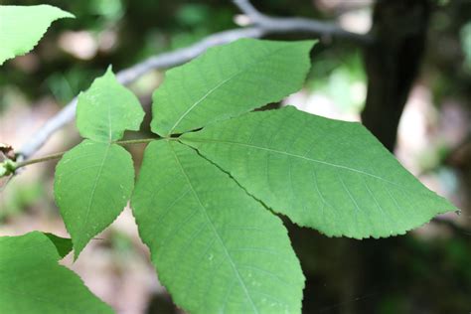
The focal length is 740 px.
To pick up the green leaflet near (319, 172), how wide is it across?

Somewhere near 5.5 cm.

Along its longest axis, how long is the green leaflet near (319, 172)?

It's about 14.3 cm long.

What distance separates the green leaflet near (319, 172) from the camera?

Looks like 37.8 cm.

